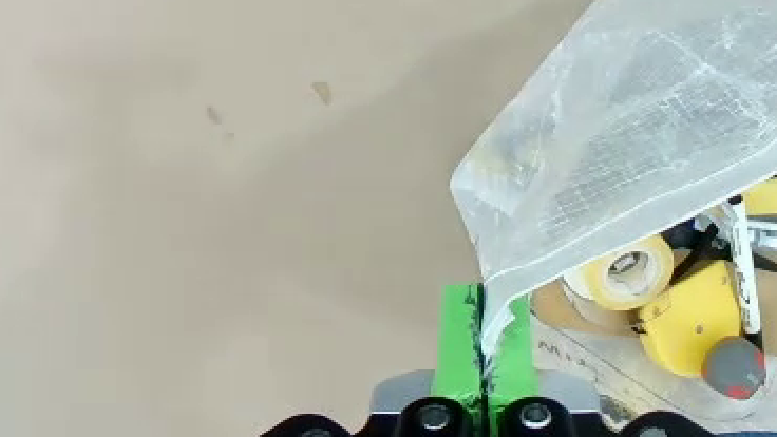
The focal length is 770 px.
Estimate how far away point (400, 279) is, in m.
0.41
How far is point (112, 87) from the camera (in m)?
0.37
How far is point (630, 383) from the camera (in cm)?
38.5
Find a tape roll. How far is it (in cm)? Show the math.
Location: (623, 279)
Opposite edges: (582, 297), (674, 260)
Size in pixels = √((674 - 582)² + (297 - 260)²) = 99 px
True size ≈ 4.8 cm
Distance = focal length × true size / size in pixels = 770 × 4.8 / 99 = 37.3 cm
